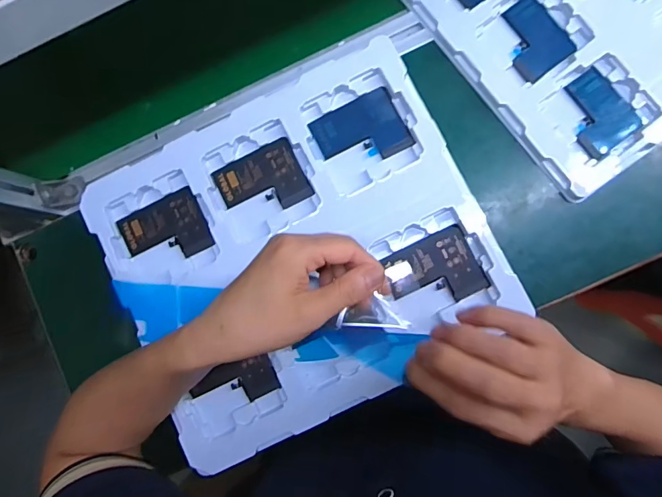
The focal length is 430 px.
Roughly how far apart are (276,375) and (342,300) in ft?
0.440

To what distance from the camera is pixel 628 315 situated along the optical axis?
97.8 centimetres

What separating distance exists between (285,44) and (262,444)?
460 millimetres

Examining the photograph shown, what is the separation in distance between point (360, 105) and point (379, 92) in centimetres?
2.0

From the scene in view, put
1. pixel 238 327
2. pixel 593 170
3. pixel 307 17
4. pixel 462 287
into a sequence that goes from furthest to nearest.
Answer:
pixel 307 17 → pixel 593 170 → pixel 462 287 → pixel 238 327

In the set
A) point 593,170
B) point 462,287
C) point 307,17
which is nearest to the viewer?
point 462,287

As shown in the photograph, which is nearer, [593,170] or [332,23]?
[593,170]

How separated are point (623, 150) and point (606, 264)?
0.374 ft

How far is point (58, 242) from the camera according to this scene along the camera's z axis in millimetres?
482

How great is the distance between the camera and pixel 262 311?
0.260m

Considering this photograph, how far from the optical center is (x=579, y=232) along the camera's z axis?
425 mm

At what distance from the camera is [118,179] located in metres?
0.389

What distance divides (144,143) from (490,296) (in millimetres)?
384

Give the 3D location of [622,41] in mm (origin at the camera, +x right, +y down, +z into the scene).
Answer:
(289, -206, 423)

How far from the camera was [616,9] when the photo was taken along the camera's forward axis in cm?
42.6

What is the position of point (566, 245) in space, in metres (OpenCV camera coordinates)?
(0.235, -0.003, 0.424)

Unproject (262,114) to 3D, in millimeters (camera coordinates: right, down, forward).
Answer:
(-62, -121, 385)

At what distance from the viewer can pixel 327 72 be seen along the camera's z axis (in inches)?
15.16

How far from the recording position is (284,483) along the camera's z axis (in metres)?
0.395

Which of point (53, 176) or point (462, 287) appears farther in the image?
point (53, 176)

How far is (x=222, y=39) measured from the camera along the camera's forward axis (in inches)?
19.67

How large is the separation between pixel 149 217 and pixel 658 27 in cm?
53.0

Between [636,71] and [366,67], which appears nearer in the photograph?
[366,67]
